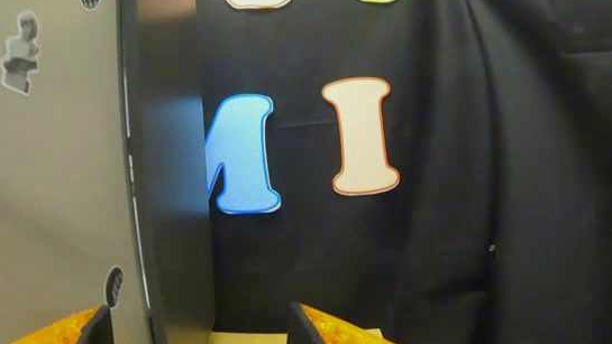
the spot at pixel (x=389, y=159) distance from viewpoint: 82.9 cm
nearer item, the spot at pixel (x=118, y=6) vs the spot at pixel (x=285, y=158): the spot at pixel (x=118, y=6)
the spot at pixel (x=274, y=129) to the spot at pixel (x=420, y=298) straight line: 60.4 cm
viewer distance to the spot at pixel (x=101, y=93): 25.2 cm
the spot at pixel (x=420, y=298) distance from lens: 84.4 cm
